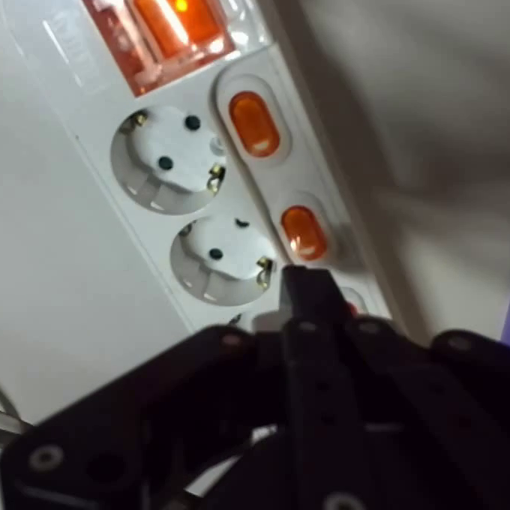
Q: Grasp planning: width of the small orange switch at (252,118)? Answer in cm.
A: 1.2 cm, roughly.
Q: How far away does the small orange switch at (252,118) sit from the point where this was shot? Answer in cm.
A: The small orange switch at (252,118) sits about 17.2 cm away.
